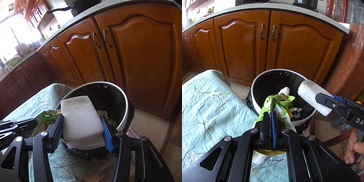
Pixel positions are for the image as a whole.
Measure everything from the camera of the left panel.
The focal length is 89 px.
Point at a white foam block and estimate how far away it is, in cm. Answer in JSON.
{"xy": [79, 117], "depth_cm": 11.2}
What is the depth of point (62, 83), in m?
1.449
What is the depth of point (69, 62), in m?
0.822
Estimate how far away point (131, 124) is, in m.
0.554
